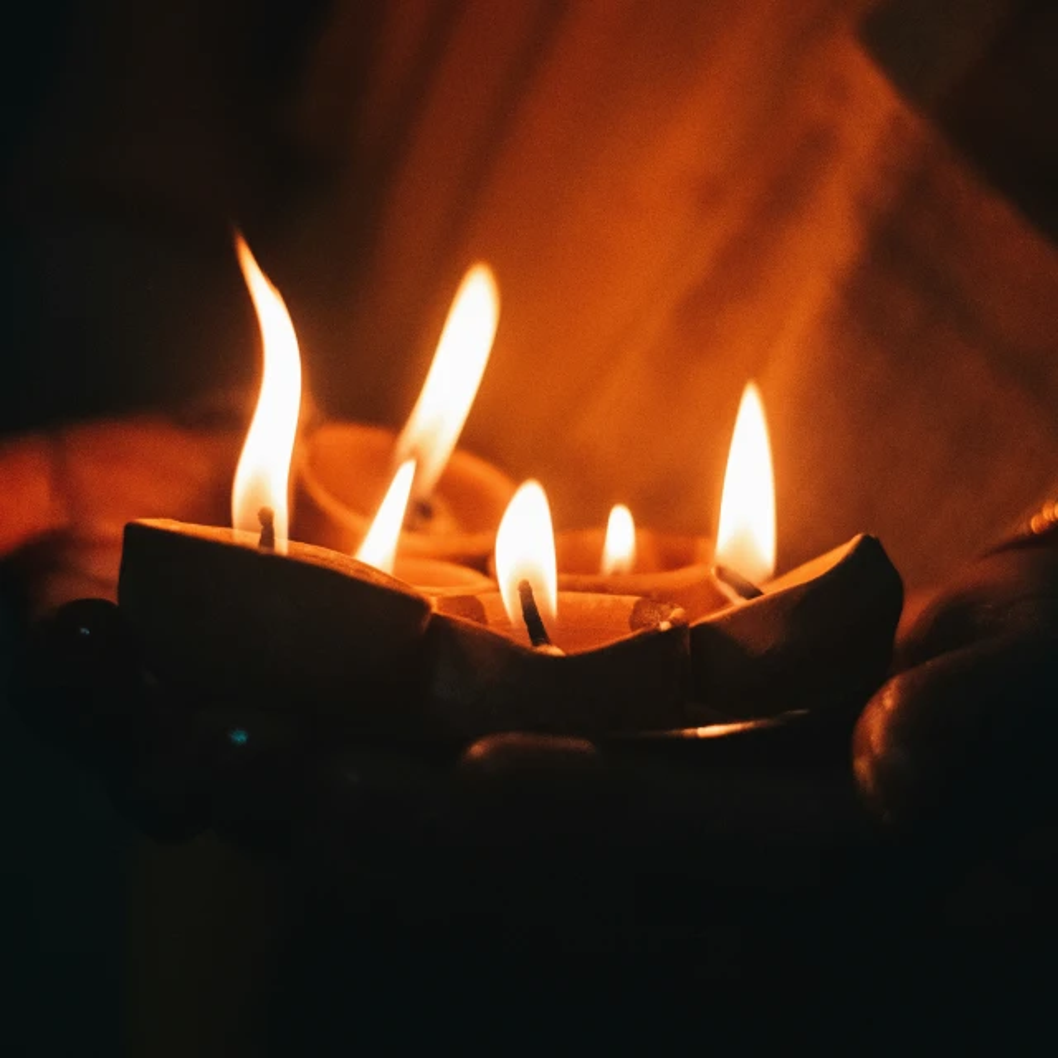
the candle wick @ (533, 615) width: 3 mm
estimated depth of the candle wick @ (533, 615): 287 mm
